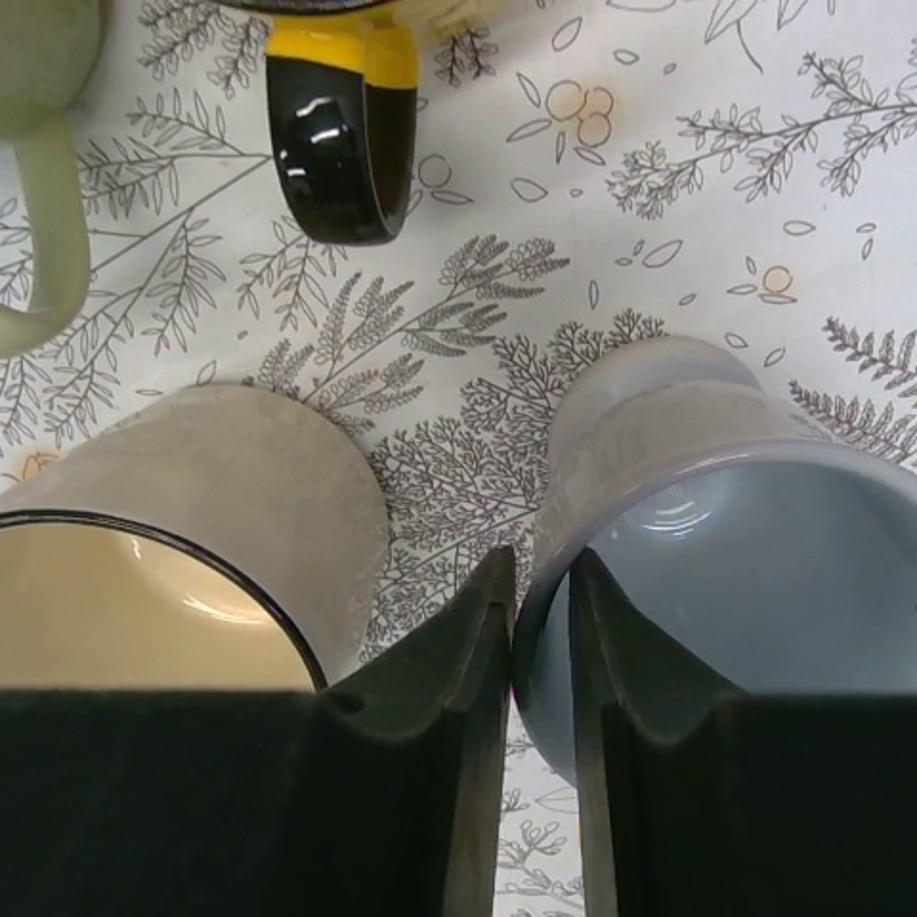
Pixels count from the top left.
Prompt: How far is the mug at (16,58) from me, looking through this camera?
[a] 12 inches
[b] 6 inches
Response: b

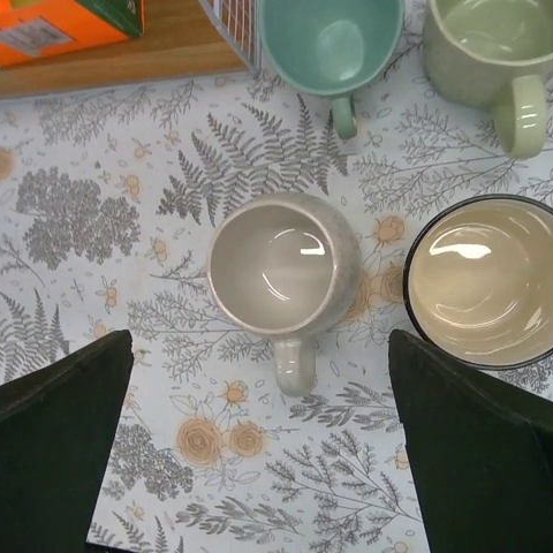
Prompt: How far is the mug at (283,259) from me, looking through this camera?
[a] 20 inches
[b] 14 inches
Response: b

